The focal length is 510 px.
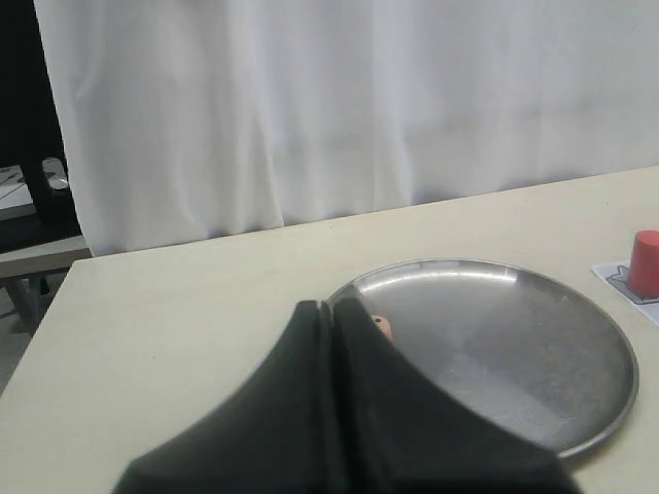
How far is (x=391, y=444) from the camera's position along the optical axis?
6.0 cm

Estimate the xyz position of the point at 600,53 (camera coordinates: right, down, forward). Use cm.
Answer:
(36.4, -22.8, 68.3)

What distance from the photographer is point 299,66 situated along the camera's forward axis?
2.024ft

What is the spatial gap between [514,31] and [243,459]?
27.37 inches

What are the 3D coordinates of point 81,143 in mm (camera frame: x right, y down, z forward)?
(-290, -95, 603)

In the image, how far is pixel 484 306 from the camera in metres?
0.48

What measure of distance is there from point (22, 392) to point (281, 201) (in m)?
0.37

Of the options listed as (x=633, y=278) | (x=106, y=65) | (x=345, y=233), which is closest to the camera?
(x=633, y=278)

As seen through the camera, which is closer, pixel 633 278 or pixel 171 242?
pixel 633 278

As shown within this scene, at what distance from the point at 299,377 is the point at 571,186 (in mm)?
754

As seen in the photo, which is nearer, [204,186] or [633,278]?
[633,278]

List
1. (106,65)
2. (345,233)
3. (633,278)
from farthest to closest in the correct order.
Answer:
(345,233) → (106,65) → (633,278)

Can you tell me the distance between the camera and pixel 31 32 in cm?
62.2

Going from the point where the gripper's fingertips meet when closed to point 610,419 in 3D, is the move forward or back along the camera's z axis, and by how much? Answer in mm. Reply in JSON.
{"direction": "forward", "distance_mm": 224}

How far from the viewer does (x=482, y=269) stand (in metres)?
0.53

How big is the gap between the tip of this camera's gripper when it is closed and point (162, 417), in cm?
32.6

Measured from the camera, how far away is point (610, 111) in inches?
28.61

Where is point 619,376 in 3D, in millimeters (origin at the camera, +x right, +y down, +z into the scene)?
(217, 113, 381)

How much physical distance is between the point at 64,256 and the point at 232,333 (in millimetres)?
380

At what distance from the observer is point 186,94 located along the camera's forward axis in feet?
1.96

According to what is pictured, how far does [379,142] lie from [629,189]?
36.0 centimetres

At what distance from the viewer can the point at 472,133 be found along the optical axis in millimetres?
705

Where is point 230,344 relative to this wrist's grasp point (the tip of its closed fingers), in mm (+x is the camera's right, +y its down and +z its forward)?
(-92, 79, 350)

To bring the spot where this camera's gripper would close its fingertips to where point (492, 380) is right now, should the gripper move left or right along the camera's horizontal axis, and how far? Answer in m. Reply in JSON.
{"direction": "right", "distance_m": 0.125}

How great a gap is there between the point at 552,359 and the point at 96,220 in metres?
0.54

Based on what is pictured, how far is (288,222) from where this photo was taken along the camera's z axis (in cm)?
70.5

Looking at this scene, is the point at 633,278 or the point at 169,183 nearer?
the point at 633,278
